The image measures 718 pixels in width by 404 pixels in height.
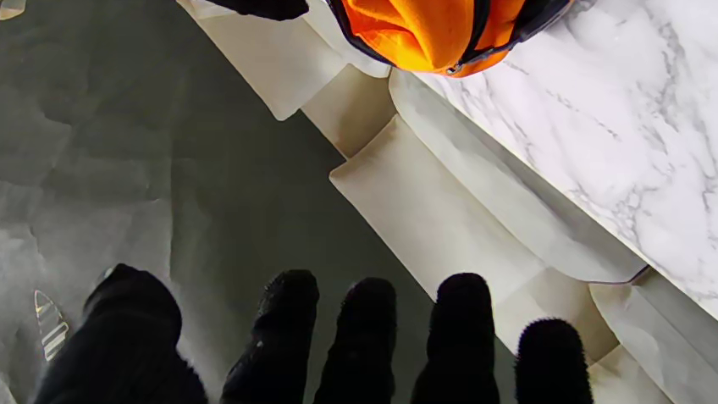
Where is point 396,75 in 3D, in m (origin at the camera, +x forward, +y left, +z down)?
(0.731, -0.055, -0.191)

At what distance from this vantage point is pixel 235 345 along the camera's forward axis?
644 millimetres

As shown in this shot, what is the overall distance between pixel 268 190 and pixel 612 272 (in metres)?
0.482

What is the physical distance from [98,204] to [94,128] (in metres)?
0.142

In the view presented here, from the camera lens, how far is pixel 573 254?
1.989 feet

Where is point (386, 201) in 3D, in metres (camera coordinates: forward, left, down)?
(0.698, -0.039, 0.000)

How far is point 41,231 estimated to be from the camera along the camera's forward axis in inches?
29.74

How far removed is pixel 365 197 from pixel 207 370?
1.128 ft

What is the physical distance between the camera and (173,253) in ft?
2.272

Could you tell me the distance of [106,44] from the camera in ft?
2.729

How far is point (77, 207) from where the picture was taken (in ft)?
2.455

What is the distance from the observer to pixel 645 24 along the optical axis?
0.210m

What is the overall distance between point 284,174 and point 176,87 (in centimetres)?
25.2

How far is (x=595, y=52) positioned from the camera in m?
0.250

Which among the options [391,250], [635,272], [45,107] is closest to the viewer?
[635,272]

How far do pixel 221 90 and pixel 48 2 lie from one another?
455mm

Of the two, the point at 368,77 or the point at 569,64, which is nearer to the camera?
the point at 569,64

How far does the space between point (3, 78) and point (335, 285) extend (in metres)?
0.784

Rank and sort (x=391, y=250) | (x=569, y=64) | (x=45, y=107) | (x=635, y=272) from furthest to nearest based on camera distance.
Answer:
(x=45, y=107) → (x=391, y=250) → (x=635, y=272) → (x=569, y=64)

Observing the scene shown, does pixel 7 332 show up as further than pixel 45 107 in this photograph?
No

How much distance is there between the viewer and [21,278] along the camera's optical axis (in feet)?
2.441

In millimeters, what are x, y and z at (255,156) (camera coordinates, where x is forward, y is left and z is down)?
(734, 167, -72)

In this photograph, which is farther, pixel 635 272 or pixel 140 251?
pixel 140 251
